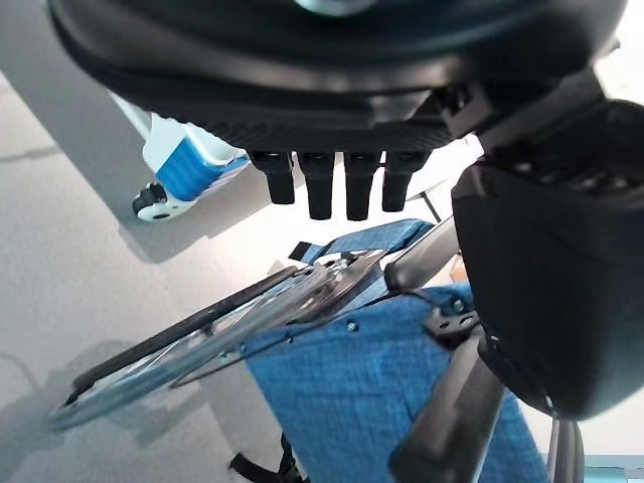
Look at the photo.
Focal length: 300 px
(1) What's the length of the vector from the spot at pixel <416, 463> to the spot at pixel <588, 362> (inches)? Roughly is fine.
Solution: 3
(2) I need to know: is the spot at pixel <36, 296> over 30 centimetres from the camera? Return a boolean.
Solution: True
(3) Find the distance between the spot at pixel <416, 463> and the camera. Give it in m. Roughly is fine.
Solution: 0.11
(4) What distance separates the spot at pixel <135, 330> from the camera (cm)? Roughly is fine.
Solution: 67
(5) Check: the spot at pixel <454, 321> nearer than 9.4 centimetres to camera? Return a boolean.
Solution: False
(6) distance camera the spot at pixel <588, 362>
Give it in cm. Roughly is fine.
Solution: 6
